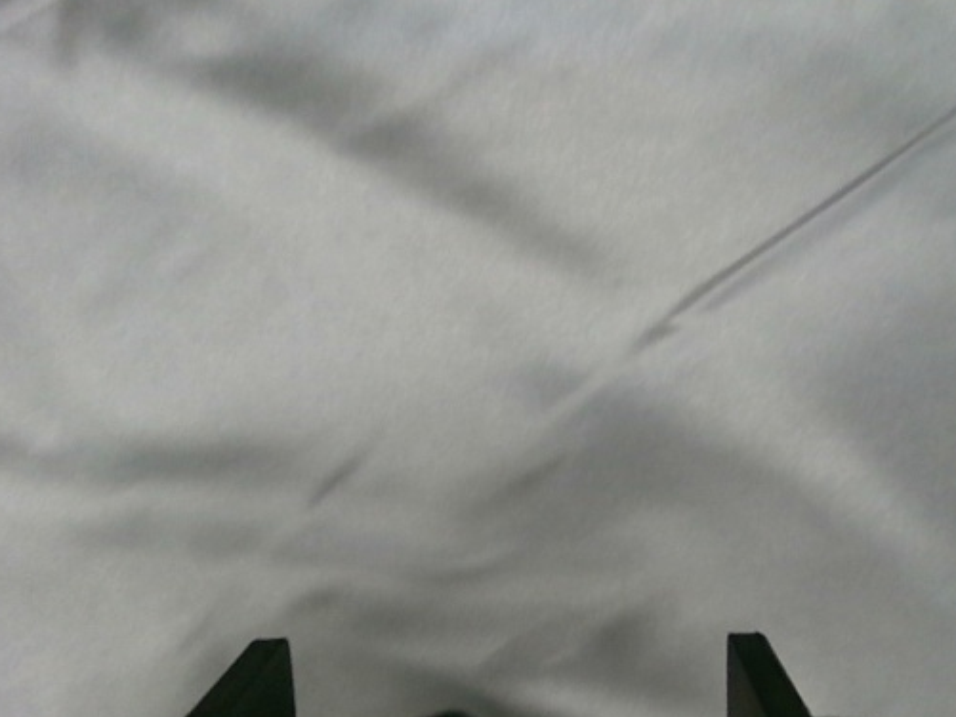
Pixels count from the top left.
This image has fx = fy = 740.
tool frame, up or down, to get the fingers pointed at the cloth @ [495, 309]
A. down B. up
B. up
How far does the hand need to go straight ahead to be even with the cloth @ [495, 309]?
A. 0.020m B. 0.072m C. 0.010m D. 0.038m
D. 0.038m
